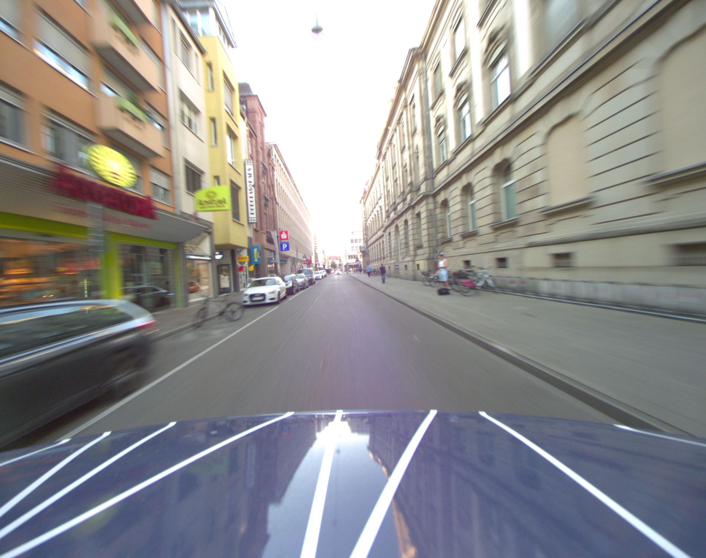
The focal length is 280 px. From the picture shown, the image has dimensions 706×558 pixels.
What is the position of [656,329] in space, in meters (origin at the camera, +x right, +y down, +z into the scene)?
(5.88, 0.97, 5.74)

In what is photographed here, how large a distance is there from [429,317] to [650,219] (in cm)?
570

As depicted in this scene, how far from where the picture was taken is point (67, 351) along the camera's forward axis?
329cm

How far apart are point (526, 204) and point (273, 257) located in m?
23.7

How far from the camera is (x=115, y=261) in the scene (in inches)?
372

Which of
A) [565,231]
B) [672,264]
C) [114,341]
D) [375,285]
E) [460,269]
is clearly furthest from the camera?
[375,285]

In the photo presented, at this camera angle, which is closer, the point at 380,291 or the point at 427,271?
the point at 380,291

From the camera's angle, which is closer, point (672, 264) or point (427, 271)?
point (672, 264)

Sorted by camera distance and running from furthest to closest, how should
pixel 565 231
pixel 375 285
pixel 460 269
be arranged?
pixel 375 285 → pixel 460 269 → pixel 565 231

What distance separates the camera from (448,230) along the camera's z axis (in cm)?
2004

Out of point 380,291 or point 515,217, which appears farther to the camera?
point 380,291

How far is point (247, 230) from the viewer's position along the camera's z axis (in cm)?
2058

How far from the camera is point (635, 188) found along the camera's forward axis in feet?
23.6

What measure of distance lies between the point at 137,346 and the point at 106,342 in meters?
0.46

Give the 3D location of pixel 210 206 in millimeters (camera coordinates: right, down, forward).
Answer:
(-6576, -3369, 12400)

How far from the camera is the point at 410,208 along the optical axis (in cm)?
2429

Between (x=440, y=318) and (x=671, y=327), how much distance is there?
4.48 m

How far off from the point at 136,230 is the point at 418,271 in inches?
777

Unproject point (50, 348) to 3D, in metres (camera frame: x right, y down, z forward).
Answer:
(-3.68, 0.84, 3.22)

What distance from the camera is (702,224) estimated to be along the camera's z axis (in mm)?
5922

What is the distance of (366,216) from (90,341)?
2598 inches

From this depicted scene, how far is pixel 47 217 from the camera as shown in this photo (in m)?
6.71

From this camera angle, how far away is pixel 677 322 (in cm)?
612
